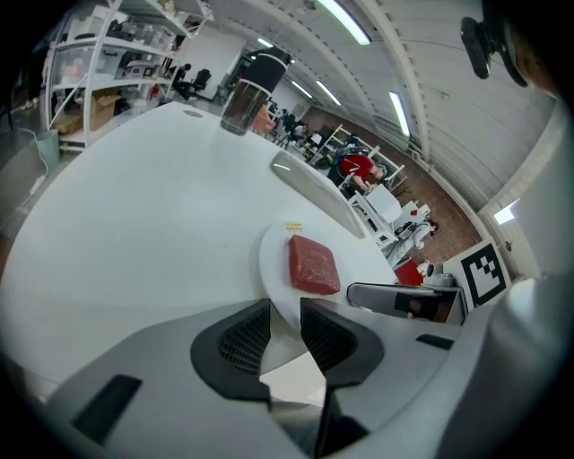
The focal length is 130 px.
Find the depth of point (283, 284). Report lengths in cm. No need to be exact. 12
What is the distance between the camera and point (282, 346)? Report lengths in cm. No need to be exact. 10
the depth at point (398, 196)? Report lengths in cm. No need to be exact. 297
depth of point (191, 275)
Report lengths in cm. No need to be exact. 9
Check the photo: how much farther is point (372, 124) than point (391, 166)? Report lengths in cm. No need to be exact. 56
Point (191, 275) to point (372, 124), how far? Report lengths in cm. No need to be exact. 576
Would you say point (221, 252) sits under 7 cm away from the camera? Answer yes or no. no
